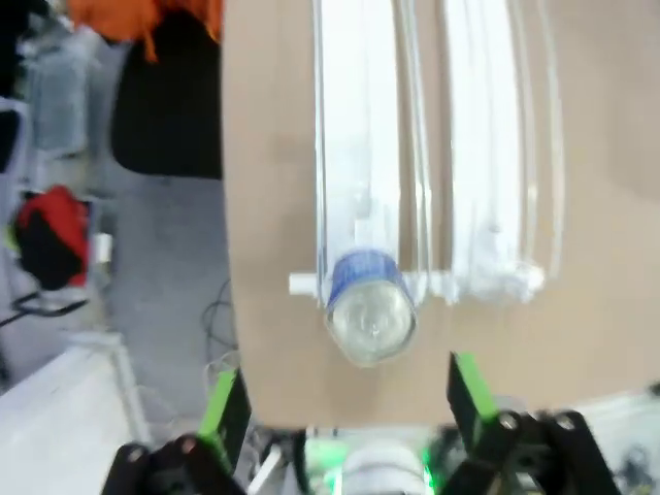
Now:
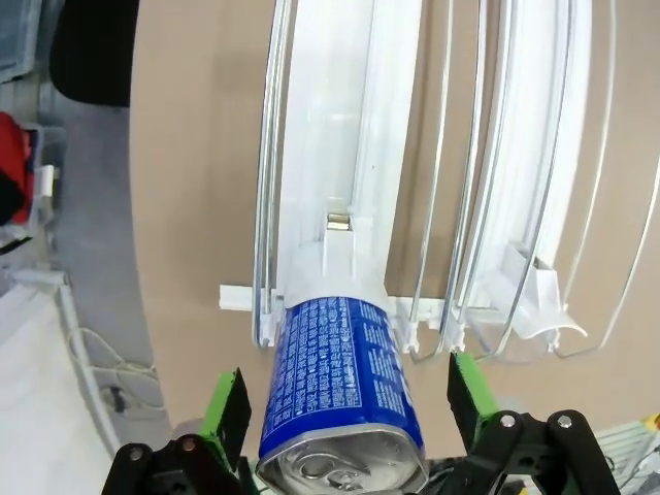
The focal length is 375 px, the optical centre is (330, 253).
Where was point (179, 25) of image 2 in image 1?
[252, 110]
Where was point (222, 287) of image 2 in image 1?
[291, 275]
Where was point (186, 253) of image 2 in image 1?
[265, 256]
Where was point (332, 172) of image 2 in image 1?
[357, 193]
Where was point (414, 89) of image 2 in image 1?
[400, 137]
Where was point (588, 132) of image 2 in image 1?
[526, 144]
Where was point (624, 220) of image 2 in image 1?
[572, 202]
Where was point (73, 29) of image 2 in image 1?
[127, 110]
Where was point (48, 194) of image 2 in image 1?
[104, 260]
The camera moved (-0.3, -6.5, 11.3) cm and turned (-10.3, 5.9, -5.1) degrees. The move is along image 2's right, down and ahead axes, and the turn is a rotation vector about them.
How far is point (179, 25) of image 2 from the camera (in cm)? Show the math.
Match in image 1: (252, 110)
Lens distortion: too large to triangulate
Depth ≈ 17.1 cm
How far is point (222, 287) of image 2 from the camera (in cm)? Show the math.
Match in image 1: (291, 275)
Lens distortion: small
With the camera's turn undone = (291, 275) rotated by (10.3, -5.9, 5.1) degrees = (252, 202)
Shift in y = 202 - 287 = -85 px
Pixels from centre = 202 - 253 = -51 px
Depth = (focal length * move down - pixels from centre * move ahead) / shift = (375 * (-6.5) - (-51) * 11.3) / (-85) = (-2437.5 - (-576.3)) / (-85) = -1861.2 / (-85) = 21.9 cm
